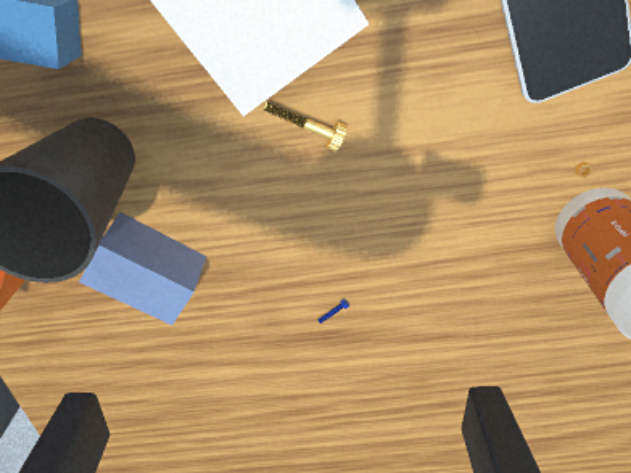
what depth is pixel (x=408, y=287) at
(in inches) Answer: 17.3 inches.
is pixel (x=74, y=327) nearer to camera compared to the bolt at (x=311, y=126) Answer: No.
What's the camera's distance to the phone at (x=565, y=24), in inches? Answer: 12.9 inches.
